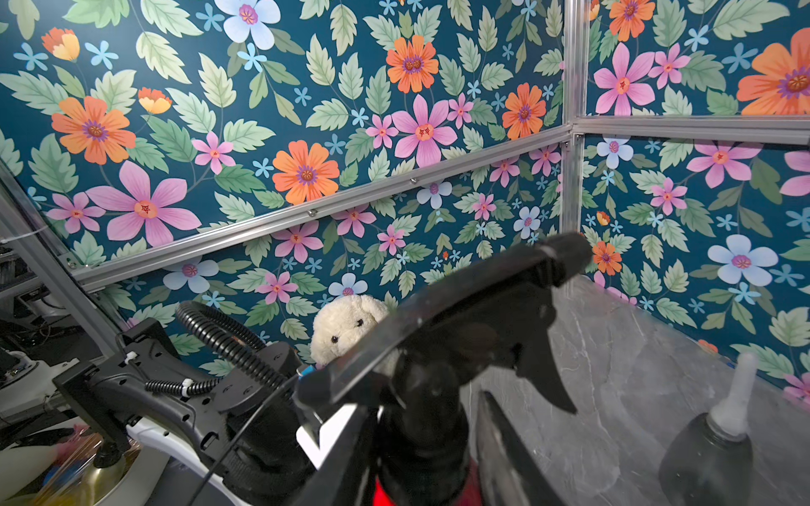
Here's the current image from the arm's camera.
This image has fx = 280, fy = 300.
For the fingers to line up with the whitish nozzle @ (730, 413), the hand should shift 13.4 inches right.
Looking down the gripper's axis, the fingertips are behind the whitish nozzle @ (730, 413) by 5.6 inches.
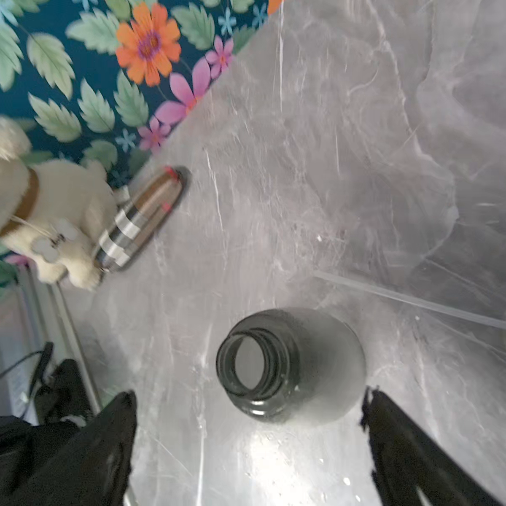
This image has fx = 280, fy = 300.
For the fingers to line up with the bottle @ (289, 362), the hand should shift 0.9 inches right.
Looking down the gripper's axis, the fingertips are behind the bottle @ (289, 362) by 1.4 inches.
